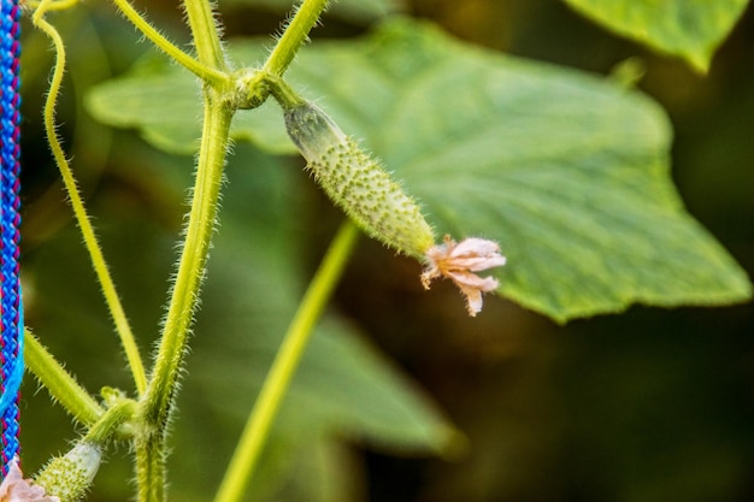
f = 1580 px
**Question:** What's the distance from my viewpoint to the pale yellow flower petal seen at (464,267)? A rough figure will do. Spell it out.
**Answer:** Thirty-three centimetres.

**Question:** Can you tell if the young cucumber seen at (358,182) is more than 10 centimetres away from the camera?
**Answer:** Yes.

**Question:** From where this photo was taken, how far away is point (13,352)? A rough figure will do. Spell it out.
**Answer:** Thirty-two centimetres.

**Question:** What's the camera's distance to point (314,152)? A rough figure will do. Spell it out.
**Answer:** Thirty-three centimetres.

